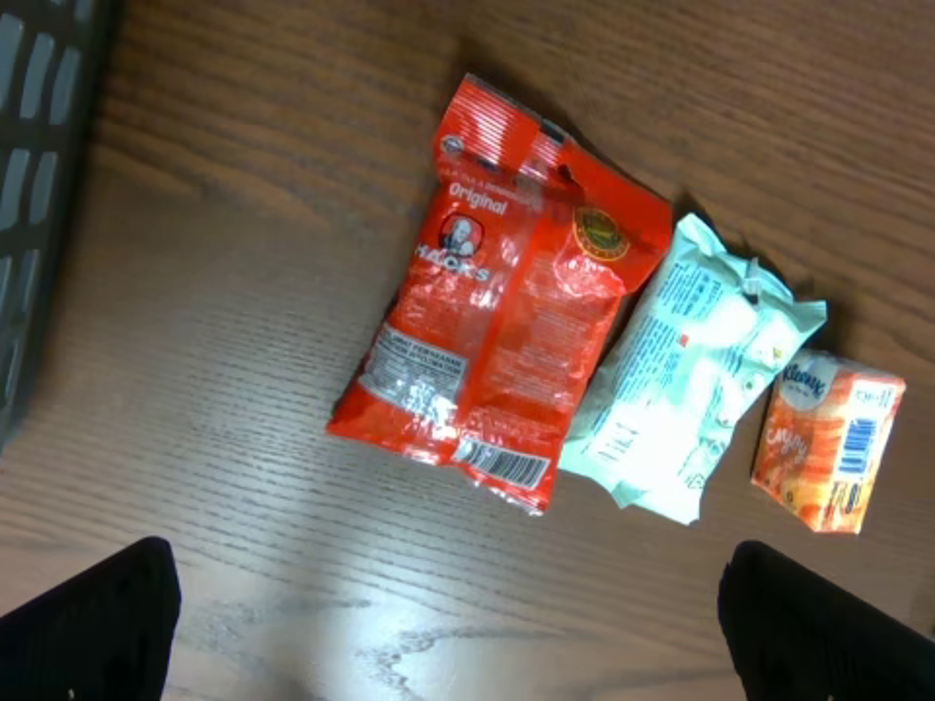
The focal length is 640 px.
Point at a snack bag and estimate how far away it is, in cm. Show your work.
Position in the image: (546, 232)
Edges: (445, 464), (570, 141)
Size in the image = √((570 - 445)² + (464 - 141)²) = 346 px
Actual size ≈ 15.0 cm
Depth = focal length · actual size / size in the image = 640 · 15.0 / 346 = 27.7 cm
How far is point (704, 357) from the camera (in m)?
0.284
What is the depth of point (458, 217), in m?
0.254
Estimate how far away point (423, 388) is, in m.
0.270
